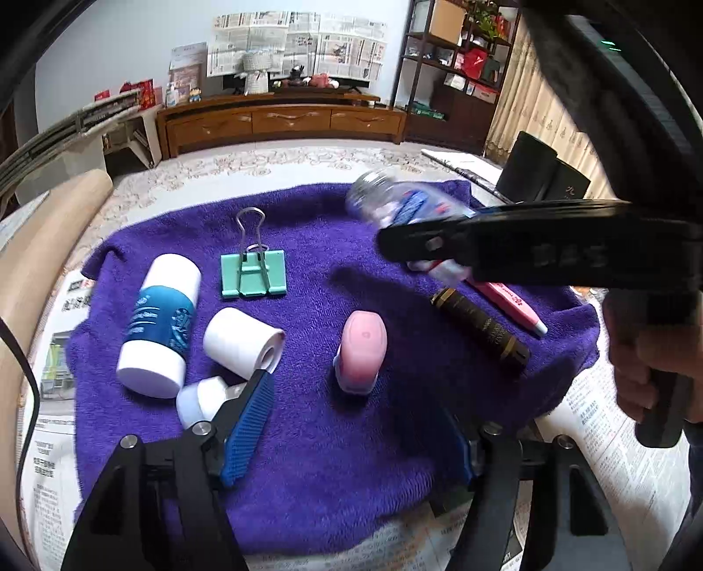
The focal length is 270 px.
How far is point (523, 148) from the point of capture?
0.292 m

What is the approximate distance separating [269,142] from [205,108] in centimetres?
55.0

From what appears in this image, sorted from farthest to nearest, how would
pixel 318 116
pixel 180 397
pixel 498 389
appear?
pixel 318 116, pixel 498 389, pixel 180 397

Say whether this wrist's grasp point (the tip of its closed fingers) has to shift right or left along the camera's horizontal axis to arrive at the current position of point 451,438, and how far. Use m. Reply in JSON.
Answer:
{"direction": "right", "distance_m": 0.036}

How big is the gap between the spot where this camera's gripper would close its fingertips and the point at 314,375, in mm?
17

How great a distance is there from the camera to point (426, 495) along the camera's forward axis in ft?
0.259

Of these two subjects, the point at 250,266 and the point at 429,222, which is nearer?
the point at 429,222

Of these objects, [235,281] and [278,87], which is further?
[278,87]

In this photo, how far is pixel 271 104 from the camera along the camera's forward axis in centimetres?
141.3

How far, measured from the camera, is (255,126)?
1474 millimetres

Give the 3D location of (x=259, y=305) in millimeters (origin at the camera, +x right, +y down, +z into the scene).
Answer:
(-53, 0, 158)

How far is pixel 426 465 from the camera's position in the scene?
0.083 m

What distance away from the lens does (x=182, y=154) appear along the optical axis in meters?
1.413

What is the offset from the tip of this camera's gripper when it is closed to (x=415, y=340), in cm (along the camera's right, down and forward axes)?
(4.1, -1.4, 2.6)

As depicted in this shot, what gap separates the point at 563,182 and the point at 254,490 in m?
0.527

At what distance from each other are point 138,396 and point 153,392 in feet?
0.049

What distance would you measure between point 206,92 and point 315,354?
2.148m

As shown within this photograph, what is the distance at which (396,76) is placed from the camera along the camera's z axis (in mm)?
1695

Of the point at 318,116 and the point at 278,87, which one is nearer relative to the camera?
the point at 278,87

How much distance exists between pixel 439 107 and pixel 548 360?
2.701 meters

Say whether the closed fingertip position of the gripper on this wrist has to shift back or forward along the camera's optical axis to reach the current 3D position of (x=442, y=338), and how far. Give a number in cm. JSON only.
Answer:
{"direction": "forward", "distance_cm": 2.9}

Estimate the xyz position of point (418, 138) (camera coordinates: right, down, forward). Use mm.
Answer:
(622, -1449, 1962)

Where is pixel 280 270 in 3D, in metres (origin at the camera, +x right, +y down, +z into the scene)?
(-0.041, -0.022, 0.163)

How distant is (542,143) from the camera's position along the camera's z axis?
0.870 ft

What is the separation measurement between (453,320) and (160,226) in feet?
0.716

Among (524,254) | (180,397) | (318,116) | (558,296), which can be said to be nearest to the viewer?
(524,254)

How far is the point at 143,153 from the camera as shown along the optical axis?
1.179m
